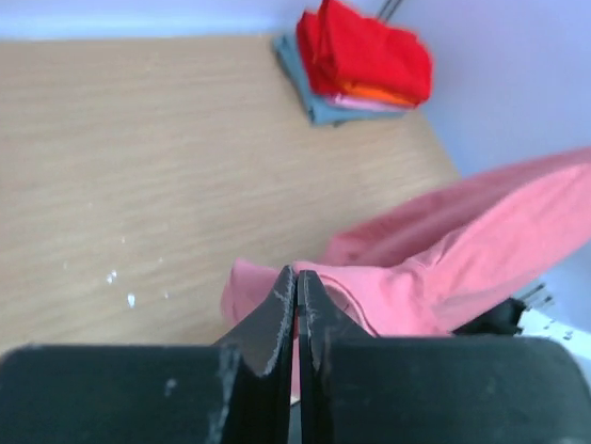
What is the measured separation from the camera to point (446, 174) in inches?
37.25

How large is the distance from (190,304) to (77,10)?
545 millimetres

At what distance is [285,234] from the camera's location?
719 millimetres

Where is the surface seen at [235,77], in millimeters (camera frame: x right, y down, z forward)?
(-118, -285, 831)

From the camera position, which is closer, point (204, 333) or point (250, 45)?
point (204, 333)

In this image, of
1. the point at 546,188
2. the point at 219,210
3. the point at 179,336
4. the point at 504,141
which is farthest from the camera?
the point at 504,141

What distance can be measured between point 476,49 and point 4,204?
915 millimetres

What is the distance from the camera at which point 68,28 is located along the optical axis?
73.9cm

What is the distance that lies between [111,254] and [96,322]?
97 millimetres

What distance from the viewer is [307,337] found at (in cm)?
8.7

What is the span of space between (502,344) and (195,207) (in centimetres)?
66.9

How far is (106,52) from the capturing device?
74.3 cm

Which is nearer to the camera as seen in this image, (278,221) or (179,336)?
(179,336)

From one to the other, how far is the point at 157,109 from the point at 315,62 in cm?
31.2

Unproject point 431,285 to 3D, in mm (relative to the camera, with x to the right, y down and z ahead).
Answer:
(116, 54, 353)

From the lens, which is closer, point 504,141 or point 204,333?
point 204,333

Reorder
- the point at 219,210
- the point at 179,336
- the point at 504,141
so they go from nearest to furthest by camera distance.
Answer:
the point at 179,336, the point at 219,210, the point at 504,141

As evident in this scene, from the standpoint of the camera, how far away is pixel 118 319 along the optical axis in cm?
56.7

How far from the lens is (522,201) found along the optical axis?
0.369 metres

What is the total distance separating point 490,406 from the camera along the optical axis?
3.1 cm

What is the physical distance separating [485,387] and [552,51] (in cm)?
93.0

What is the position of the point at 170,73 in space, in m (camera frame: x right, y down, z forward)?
(-0.230, -0.273, 0.775)

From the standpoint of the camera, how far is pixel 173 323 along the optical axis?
590 millimetres
